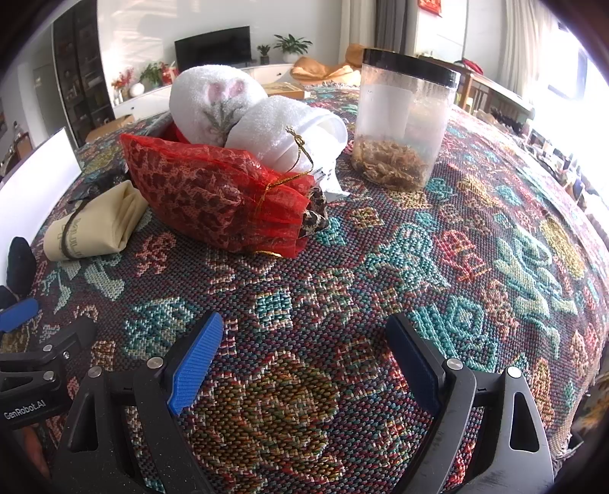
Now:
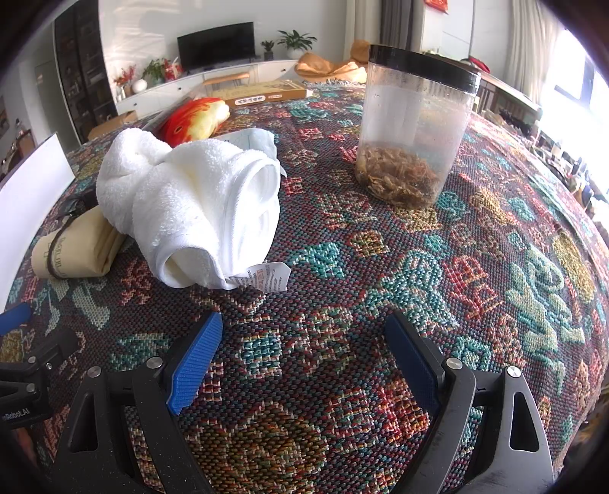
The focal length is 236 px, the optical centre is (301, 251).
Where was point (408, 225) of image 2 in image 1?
[400, 203]
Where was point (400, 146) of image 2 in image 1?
[392, 139]
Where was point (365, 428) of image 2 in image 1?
[373, 375]
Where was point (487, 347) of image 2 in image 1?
[480, 306]
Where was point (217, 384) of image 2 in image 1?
[232, 339]
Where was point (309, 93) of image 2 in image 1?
[307, 95]
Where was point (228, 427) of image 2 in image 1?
[243, 379]
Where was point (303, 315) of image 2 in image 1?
[310, 275]
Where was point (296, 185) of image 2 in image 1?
hidden
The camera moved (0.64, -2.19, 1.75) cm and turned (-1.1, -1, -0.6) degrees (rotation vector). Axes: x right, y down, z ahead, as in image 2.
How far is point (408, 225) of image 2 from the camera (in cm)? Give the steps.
Match in image 1: (400, 203)
Lens distortion: too large to triangulate
Estimated depth ≈ 15.8 cm
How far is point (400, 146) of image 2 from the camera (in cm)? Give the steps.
Match in image 1: (392, 139)
Lens distortion: too large to triangulate
Estimated depth ≈ 14.2 cm
